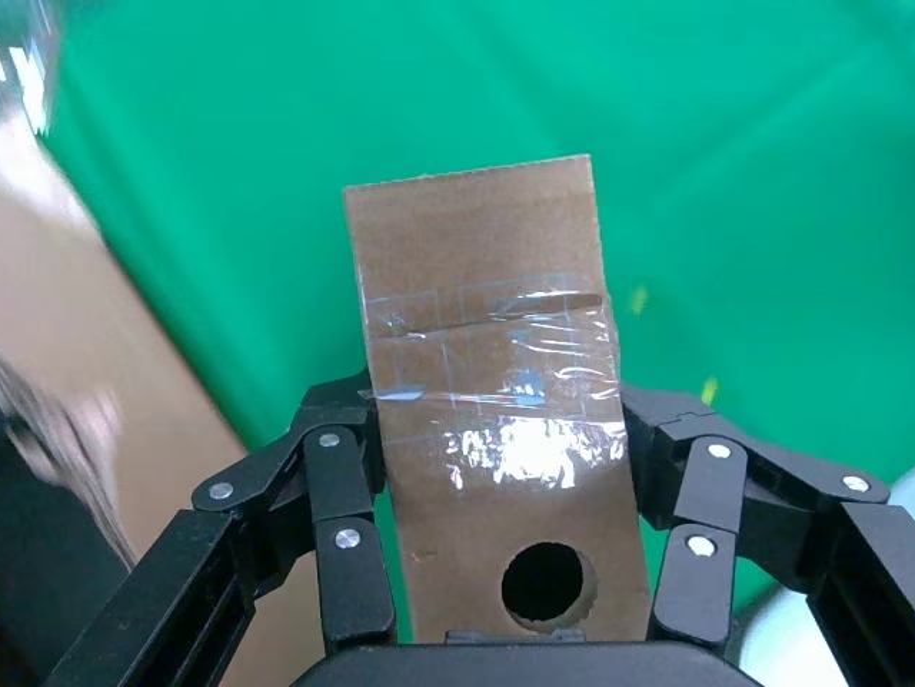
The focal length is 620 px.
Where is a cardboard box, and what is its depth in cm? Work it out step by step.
Location: (476, 244)
Opposite edges: (383, 429), (616, 395)
Size in the image = √((616 - 383)² + (429 - 395)²) = 235 px
Real size ≈ 5.0 cm
Distance from the camera = focal length · real size / size in the image = 620 · 5.0 / 235 = 13.2 cm
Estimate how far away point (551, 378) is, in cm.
13.1
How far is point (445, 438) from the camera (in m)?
0.130
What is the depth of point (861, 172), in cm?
46.4
